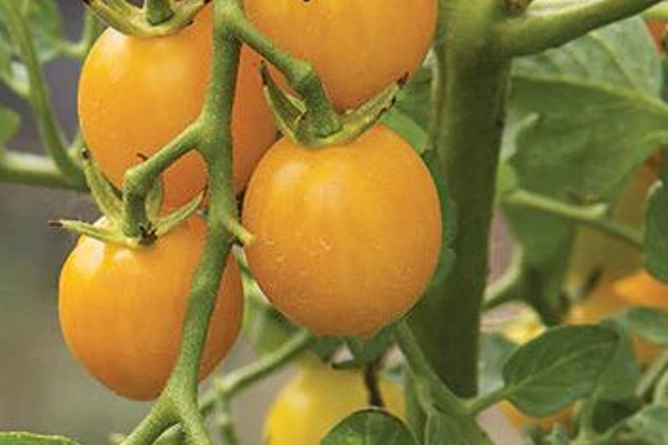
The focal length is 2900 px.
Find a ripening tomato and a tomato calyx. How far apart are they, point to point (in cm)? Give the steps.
Ripening tomato: pixel (343, 232), depth ~ 40.8 cm
Tomato calyx: pixel (118, 213), depth ~ 43.1 cm
Offset in the image plane ~ 3.2 cm
Depth offset = 43.1 - 40.8 = 2.3 cm
Distance = sqrt(offset in the image plane**2 + depth offset**2) = sqrt(3.2**2 + 2.3**2) = 3.9 cm
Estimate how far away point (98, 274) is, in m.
0.425
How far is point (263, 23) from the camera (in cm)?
41.4
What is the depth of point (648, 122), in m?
0.550
